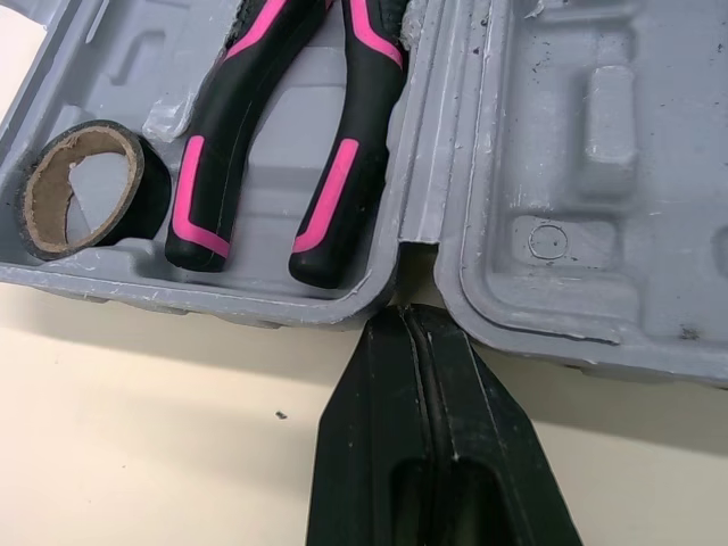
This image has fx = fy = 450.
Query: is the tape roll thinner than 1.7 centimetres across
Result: no
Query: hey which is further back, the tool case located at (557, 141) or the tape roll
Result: the tape roll
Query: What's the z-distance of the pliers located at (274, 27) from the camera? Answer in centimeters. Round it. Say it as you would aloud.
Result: twelve centimetres
